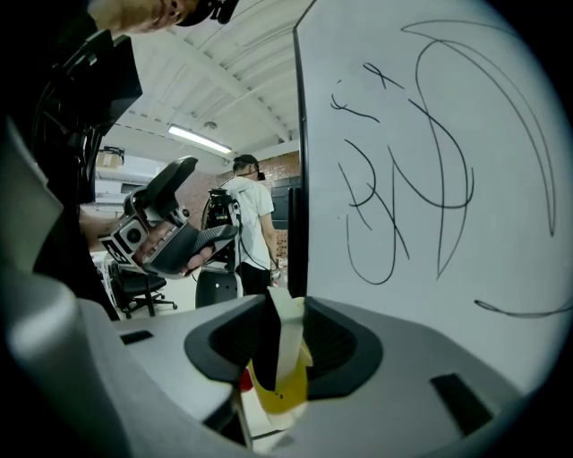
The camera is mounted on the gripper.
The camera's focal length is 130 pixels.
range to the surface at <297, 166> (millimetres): 2410
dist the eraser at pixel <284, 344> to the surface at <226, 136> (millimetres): 3304
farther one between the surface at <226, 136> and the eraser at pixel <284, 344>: surface at <226, 136>
